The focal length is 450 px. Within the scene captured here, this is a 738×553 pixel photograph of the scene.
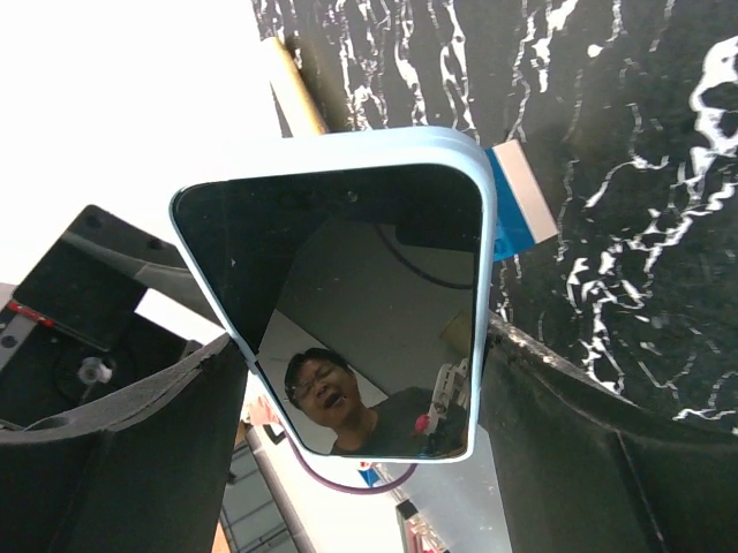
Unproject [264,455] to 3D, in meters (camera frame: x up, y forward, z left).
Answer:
(-1.029, 2.654, 0.619)

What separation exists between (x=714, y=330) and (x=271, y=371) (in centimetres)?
21.0

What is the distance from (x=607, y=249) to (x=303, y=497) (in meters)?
2.515

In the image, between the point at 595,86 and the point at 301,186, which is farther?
the point at 595,86

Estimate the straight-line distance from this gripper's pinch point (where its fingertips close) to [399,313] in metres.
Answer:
0.026

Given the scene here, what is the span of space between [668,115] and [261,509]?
8.561 ft

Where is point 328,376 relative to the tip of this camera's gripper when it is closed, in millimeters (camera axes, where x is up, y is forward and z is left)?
(-12, 1, 12)

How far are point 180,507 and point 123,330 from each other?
171mm

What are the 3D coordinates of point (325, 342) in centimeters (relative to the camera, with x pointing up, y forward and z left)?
(-1.9, 13.9, 1.3)

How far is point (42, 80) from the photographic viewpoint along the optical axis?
51.9cm

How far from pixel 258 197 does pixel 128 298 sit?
0.573 ft

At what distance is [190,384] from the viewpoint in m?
0.097

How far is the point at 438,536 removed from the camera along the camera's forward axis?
0.736 meters

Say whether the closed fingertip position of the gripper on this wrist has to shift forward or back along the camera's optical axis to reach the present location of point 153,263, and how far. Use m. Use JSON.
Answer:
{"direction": "forward", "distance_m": 0.077}

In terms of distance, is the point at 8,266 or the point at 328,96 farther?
the point at 8,266

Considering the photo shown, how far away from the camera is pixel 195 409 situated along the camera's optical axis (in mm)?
98

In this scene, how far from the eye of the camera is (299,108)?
1.595ft

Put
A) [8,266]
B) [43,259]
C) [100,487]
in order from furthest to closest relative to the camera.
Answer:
[8,266], [43,259], [100,487]

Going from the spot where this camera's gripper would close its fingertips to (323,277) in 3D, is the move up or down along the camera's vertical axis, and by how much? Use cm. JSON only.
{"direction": "up", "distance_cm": 2.1}

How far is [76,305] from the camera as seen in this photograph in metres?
0.222

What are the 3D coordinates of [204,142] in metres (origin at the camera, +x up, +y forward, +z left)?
(0.197, 0.639, 0.234)

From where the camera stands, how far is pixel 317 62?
464 millimetres

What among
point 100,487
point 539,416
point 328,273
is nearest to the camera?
point 100,487

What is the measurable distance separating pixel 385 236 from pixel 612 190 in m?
0.180

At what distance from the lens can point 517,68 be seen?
0.839ft

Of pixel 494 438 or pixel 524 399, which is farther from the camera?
pixel 494 438

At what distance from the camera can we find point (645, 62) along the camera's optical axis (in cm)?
19.7
